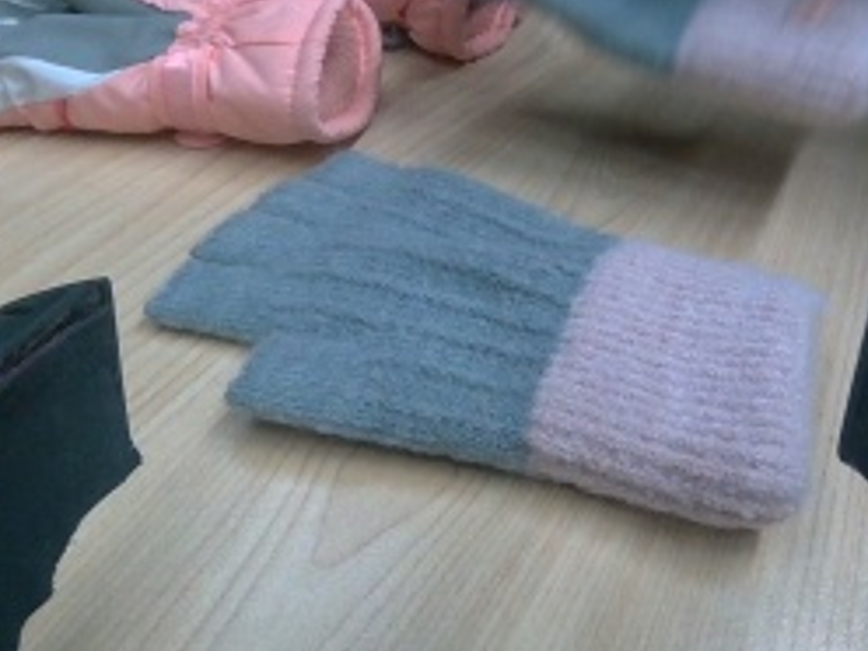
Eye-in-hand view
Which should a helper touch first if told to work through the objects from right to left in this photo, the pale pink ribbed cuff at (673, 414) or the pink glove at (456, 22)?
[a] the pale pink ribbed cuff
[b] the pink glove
[a] the pale pink ribbed cuff
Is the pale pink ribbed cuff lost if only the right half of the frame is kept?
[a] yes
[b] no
[b] no
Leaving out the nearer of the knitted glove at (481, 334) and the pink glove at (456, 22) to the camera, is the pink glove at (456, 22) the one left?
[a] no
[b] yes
[b] yes
